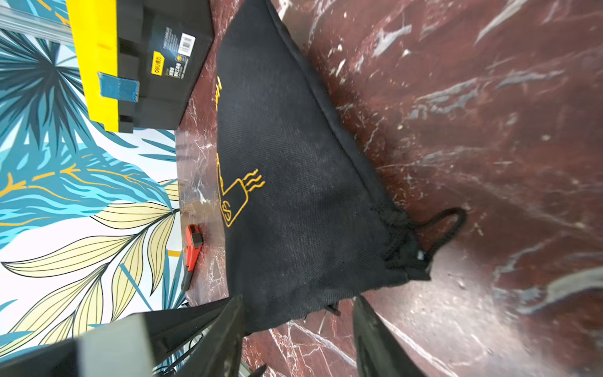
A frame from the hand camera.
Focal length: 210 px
Q1. Quick one: fingertip distance to the black drawstring bag seen at column 321, row 238? Measure in m. A rough figure will do. Tell me briefly.
A1. Approximately 0.05 m.

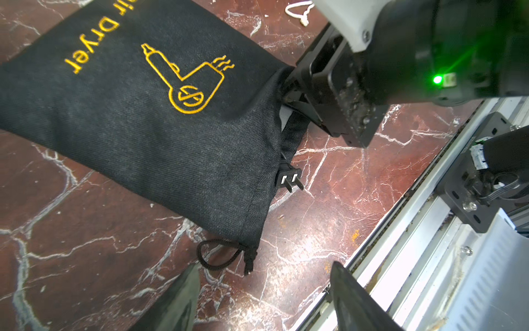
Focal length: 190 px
Q2. Quick one: fingertip distance to the black drawstring bag seen at column 144, row 90? Measure in m. A rough figure will do. Tell me briefly.
A2. Approximately 0.16 m.

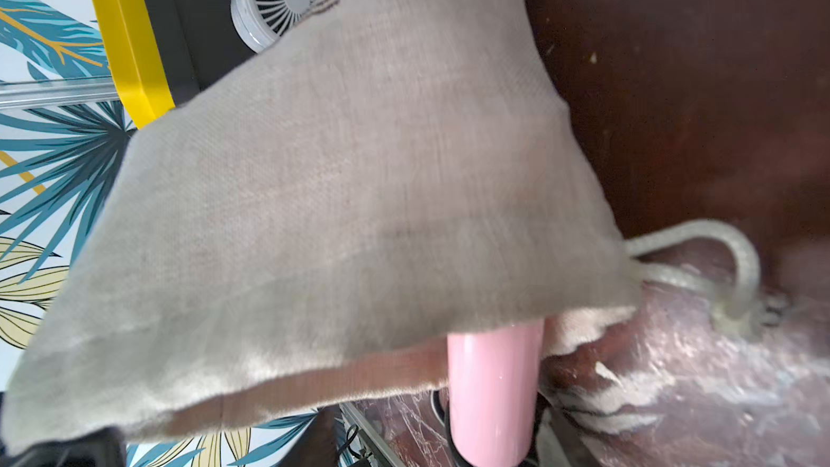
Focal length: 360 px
Q3. Quick one: fingertip distance to the drawstring seen at column 738, row 310? Measure in m. A rough figure will do. Tell me briefly.
A3. Approximately 0.09 m.

